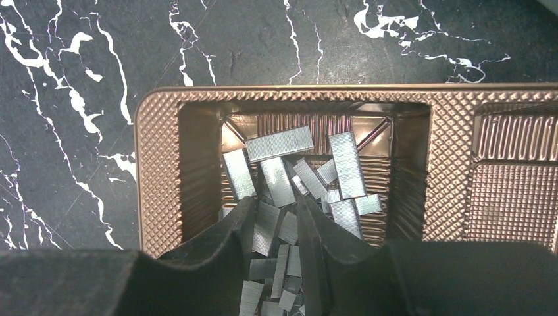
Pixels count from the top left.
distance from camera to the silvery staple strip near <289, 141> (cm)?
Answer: roughly 14.8 centimetres
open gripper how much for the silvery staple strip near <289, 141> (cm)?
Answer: roughly 1.2 centimetres
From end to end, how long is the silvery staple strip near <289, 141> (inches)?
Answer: roughly 1.3 inches
